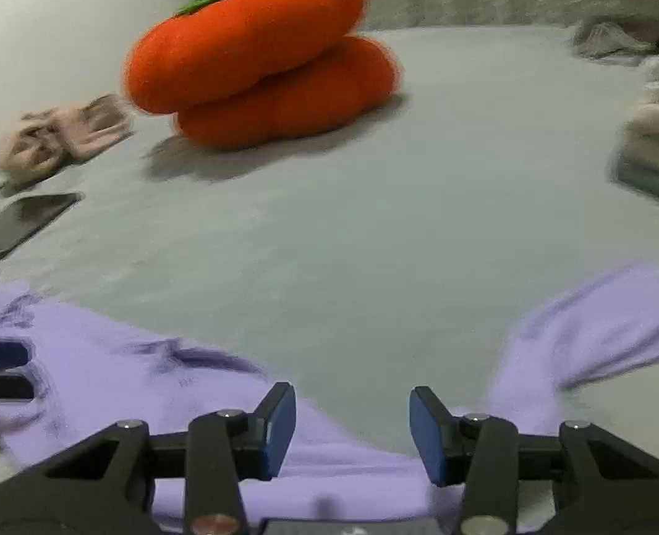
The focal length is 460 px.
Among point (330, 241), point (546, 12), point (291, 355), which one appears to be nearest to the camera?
point (291, 355)

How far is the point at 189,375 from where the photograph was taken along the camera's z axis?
0.269 meters

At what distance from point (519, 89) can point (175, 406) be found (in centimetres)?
59.6

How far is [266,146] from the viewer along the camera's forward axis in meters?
0.581

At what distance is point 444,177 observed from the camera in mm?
410

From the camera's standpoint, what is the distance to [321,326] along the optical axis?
11.25 inches

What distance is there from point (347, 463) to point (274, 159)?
41.8 centimetres

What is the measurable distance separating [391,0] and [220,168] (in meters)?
2.177

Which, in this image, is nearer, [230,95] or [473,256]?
[473,256]

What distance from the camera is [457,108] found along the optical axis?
0.558m

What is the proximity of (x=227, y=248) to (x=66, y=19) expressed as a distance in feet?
6.578

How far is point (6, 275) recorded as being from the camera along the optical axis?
0.475 metres

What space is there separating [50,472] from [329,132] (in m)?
0.552

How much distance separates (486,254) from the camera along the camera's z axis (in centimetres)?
30.8

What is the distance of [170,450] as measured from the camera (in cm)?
8.6

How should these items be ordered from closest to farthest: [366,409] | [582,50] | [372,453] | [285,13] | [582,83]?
[372,453]
[366,409]
[285,13]
[582,83]
[582,50]

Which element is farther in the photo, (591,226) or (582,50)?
(582,50)

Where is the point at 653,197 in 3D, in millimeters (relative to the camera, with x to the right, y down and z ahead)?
(272, -62, 316)

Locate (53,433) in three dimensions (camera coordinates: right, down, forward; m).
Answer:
(-0.183, 0.107, 0.249)

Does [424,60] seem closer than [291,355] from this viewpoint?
No

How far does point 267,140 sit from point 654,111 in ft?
1.529

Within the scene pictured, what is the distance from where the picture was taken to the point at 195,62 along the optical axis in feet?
1.668

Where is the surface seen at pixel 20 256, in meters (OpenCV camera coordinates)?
(-0.411, -0.019, 0.511)
